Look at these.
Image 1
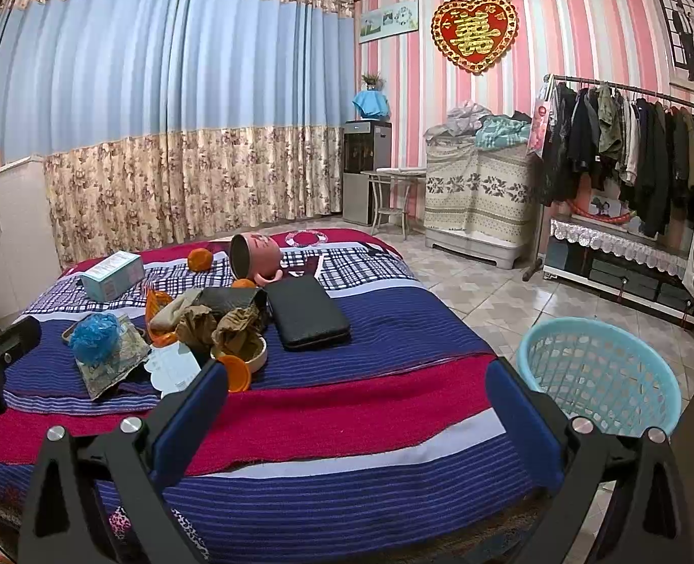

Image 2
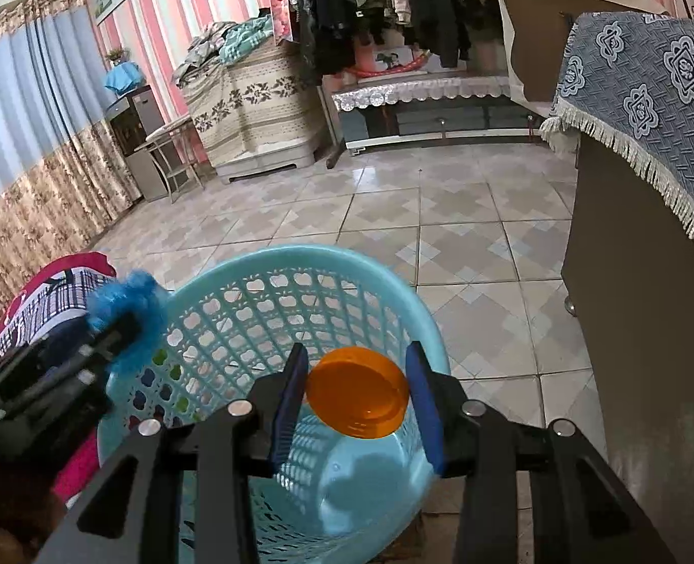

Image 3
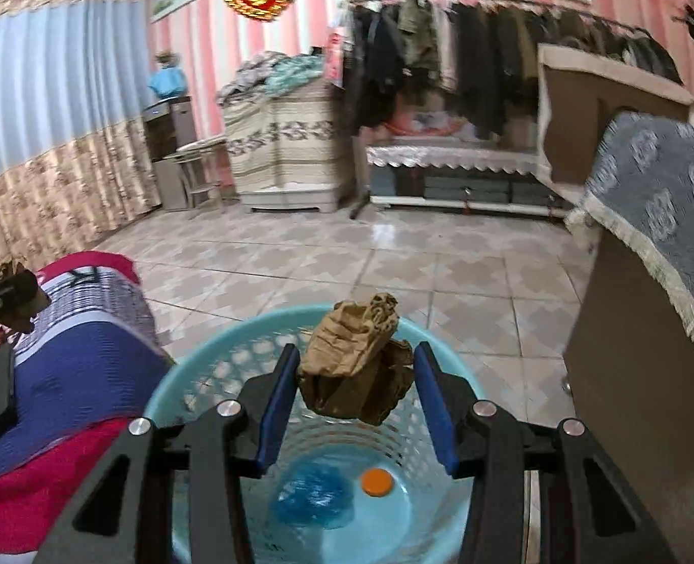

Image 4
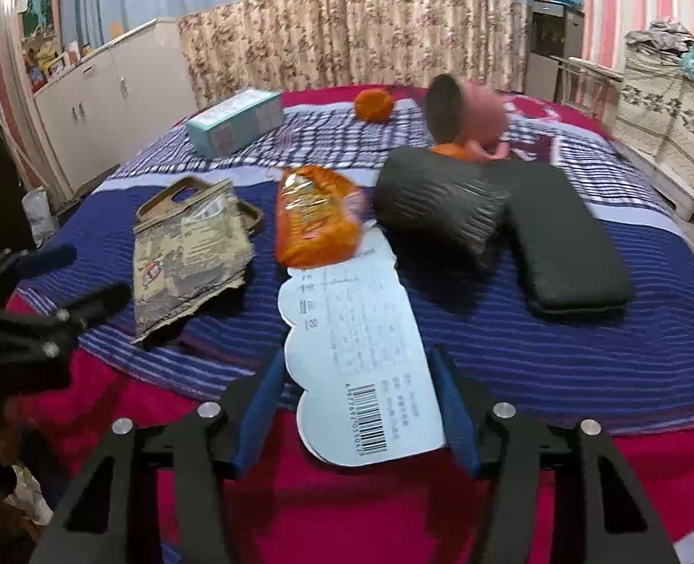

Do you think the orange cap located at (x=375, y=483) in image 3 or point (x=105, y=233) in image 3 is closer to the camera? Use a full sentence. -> Between the orange cap located at (x=375, y=483) in image 3 and point (x=105, y=233) in image 3, the one that comes first in depth is the orange cap located at (x=375, y=483) in image 3.
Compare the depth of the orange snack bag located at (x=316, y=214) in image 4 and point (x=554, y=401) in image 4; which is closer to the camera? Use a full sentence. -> In the comparison between the orange snack bag located at (x=316, y=214) in image 4 and point (x=554, y=401) in image 4, the closer to the camera is point (x=554, y=401) in image 4.
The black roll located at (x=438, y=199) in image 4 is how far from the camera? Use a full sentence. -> The distance from the camera to the black roll located at (x=438, y=199) in image 4 is 0.5 ft.
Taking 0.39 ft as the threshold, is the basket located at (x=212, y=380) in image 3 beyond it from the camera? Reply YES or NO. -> YES
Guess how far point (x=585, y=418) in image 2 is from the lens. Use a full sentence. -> The z-distance from the camera to point (x=585, y=418) in image 2 is 1.5 ft.
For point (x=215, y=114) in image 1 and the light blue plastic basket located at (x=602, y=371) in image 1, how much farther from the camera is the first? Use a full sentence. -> Relative to the light blue plastic basket located at (x=602, y=371) in image 1, point (x=215, y=114) in image 1 is further back by 5.9 ft.
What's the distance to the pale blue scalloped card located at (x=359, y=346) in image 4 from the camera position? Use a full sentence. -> The picture puts the pale blue scalloped card located at (x=359, y=346) in image 4 at a depth of 0.4 ft.
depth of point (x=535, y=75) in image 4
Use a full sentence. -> Seen from the camera, point (x=535, y=75) in image 4 lies at a depth of 6.0 ft.
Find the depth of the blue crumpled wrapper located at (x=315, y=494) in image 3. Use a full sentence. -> The distance between the lens and the blue crumpled wrapper located at (x=315, y=494) in image 3 is 1.0 ft.
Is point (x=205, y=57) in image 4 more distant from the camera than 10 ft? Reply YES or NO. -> NO
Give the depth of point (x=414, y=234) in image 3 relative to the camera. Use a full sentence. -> From the lens, point (x=414, y=234) in image 3 is about 5.1 ft away.
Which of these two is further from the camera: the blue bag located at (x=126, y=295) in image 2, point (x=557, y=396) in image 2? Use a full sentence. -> When the blue bag located at (x=126, y=295) in image 2 and point (x=557, y=396) in image 2 are compared by camera distance, the farther is point (x=557, y=396) in image 2.
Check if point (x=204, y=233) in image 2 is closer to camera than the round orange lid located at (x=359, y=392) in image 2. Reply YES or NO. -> NO
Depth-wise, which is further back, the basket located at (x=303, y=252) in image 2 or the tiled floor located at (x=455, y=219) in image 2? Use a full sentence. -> Of the basket located at (x=303, y=252) in image 2 and the tiled floor located at (x=455, y=219) in image 2, the camera is farther from the tiled floor.
